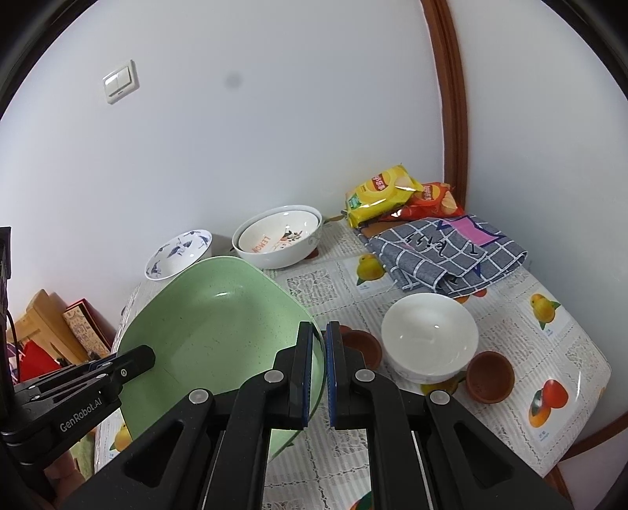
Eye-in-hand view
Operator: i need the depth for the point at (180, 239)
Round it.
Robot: About 0.53 m from the camera.
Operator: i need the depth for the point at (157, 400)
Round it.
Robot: About 0.13 m from the camera.
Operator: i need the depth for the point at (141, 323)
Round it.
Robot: About 0.15 m from the camera.
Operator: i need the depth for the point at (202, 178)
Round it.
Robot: About 0.49 m from the camera.
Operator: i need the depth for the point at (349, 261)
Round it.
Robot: About 0.46 m from the camera.
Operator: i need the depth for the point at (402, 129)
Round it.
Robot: About 0.54 m from the camera.
